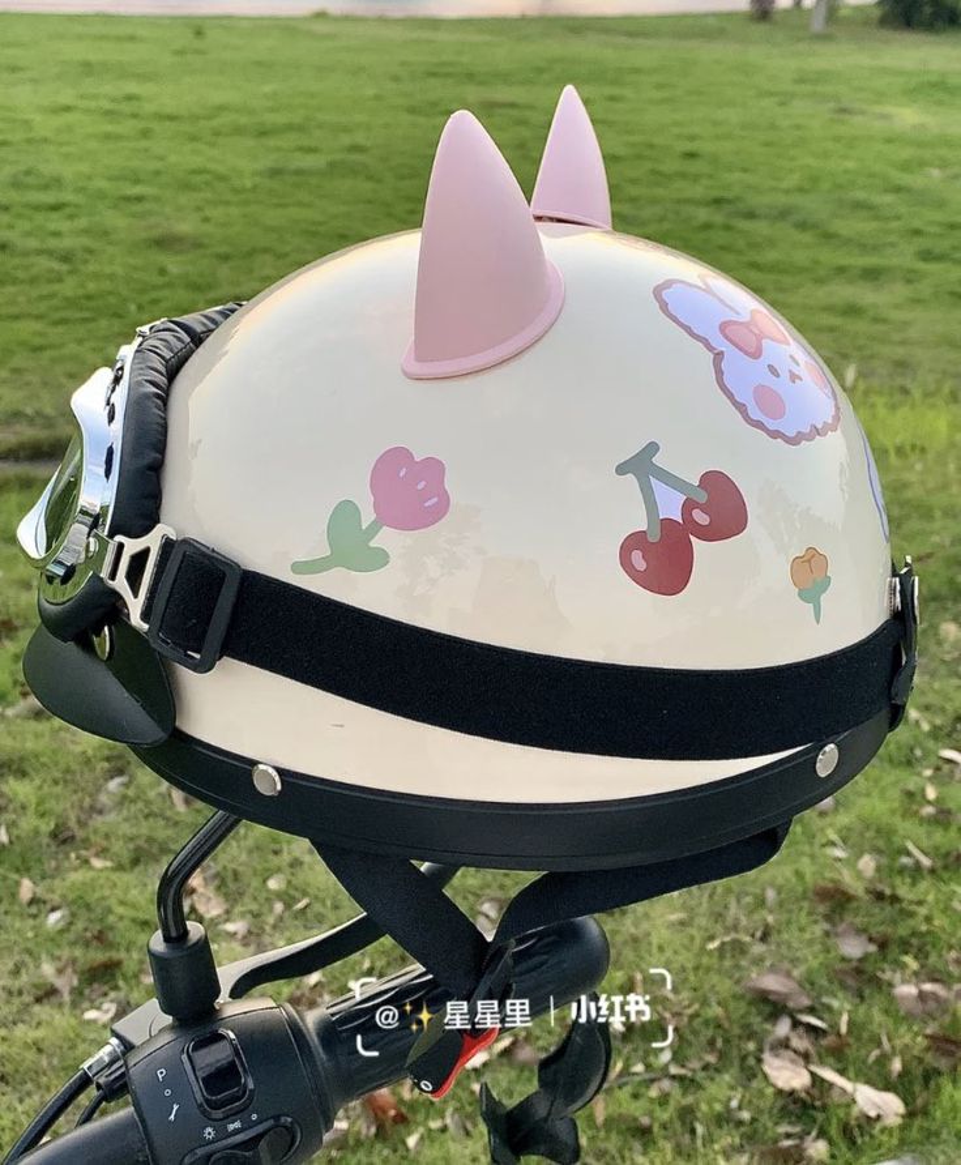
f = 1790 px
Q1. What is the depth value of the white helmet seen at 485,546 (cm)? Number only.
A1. 54.4

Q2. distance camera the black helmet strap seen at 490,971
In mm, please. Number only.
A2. 585

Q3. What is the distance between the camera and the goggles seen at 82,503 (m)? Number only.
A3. 0.591

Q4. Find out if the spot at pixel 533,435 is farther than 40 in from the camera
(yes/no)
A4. No

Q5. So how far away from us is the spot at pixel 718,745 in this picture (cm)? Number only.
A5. 56.2

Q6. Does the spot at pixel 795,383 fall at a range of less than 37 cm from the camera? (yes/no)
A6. No

